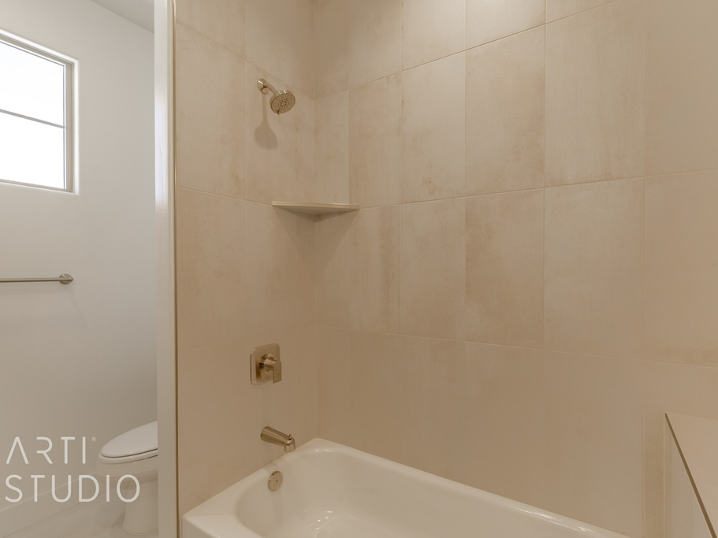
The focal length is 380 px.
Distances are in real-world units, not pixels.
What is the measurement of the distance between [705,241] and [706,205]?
0.31 ft

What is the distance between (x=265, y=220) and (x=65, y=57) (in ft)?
5.28

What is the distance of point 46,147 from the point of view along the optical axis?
207 cm

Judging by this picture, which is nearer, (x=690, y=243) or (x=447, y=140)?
(x=690, y=243)

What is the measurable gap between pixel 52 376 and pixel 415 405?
1.85 meters

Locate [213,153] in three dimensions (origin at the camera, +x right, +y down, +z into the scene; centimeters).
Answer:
(-48, -38, 128)

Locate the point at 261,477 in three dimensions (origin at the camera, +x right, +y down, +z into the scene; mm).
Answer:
(-350, 753, 1395)

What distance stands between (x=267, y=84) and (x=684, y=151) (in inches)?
51.0

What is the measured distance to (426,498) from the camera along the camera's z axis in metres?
1.36

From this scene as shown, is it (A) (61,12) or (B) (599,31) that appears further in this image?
(A) (61,12)

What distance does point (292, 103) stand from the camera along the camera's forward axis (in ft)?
4.54

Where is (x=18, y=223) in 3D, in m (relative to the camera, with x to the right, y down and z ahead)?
(-1.61, -0.22, 1.88)

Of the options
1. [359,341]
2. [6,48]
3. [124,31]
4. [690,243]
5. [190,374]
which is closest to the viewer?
[690,243]

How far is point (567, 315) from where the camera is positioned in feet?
3.73

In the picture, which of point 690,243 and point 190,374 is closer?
point 690,243

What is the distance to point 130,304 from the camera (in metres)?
2.34

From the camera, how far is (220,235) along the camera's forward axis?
130 cm

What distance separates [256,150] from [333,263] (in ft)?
1.77

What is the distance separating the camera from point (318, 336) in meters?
1.70

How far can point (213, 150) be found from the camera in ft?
4.20

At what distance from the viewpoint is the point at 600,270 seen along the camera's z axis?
1090 millimetres

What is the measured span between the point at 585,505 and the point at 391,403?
693mm

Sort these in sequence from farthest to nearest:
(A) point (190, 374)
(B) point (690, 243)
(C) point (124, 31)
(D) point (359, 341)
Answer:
(C) point (124, 31) > (D) point (359, 341) > (A) point (190, 374) > (B) point (690, 243)
